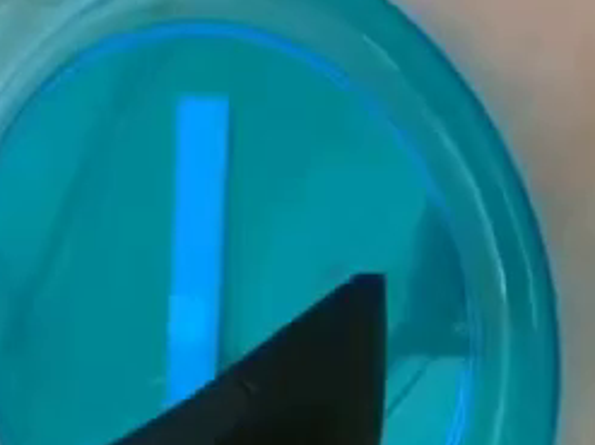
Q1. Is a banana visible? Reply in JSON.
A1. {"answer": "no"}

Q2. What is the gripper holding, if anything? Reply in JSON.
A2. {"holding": "nothing clearly visible"}

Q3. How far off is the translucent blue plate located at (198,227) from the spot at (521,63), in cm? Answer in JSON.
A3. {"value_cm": 7.0}

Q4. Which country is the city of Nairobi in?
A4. Kenya

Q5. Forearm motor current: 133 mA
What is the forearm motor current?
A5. 133 mA

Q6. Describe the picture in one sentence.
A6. A blurry close-up shows a round, translucent teal-blue plate on a beige surface, with a bright blue strip on it and a black pointed shape, likely a gripper finger, at the bottom.

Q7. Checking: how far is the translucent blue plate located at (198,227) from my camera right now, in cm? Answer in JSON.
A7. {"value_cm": 15.8}

